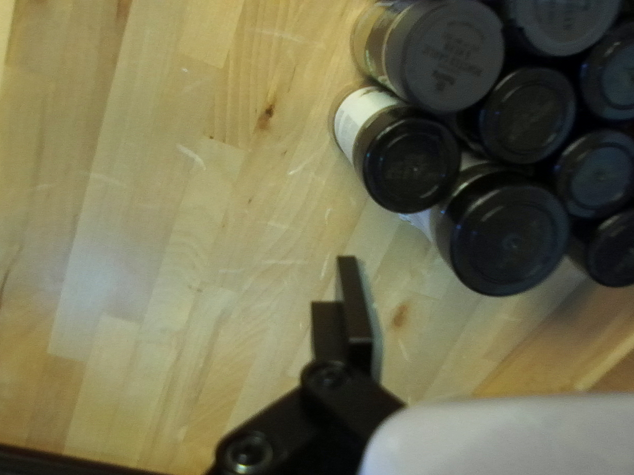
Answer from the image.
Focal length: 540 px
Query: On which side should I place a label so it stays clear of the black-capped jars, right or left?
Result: Left
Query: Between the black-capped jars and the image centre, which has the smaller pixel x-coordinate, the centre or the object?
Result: The centre
